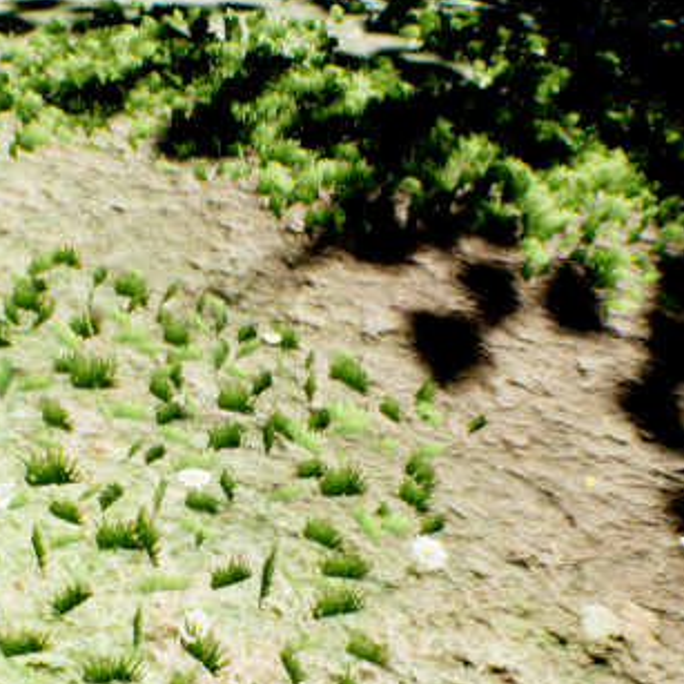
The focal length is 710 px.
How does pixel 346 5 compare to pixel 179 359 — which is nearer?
pixel 179 359

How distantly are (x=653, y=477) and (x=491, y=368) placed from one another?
594mm

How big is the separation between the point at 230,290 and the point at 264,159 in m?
1.00

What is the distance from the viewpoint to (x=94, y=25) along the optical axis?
4.50m

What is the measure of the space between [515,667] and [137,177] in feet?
7.91

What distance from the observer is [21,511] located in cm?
144

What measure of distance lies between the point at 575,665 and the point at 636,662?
0.46ft

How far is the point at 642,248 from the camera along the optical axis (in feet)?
11.6

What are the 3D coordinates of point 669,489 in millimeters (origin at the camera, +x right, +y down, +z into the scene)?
(910, 434, 2126)

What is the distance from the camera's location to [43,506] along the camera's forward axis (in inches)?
57.6

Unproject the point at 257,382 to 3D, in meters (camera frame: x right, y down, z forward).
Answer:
(-0.23, 0.11, 1.90)

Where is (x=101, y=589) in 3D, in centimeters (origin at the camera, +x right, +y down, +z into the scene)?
(-49, 50, 133)

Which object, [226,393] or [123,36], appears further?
[123,36]

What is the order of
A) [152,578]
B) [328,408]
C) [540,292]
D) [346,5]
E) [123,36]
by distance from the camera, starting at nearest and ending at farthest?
1. [152,578]
2. [328,408]
3. [540,292]
4. [123,36]
5. [346,5]

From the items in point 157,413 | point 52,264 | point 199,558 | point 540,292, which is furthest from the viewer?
point 540,292

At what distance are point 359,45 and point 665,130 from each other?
1868 millimetres

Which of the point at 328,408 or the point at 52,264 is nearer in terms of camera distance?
the point at 328,408

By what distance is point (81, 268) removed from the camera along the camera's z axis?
7.24 ft

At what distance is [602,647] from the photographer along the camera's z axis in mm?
1506

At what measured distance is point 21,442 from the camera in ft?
5.26

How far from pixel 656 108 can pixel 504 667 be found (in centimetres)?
440

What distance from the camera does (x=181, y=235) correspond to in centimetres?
270

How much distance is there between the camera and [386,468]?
186 cm
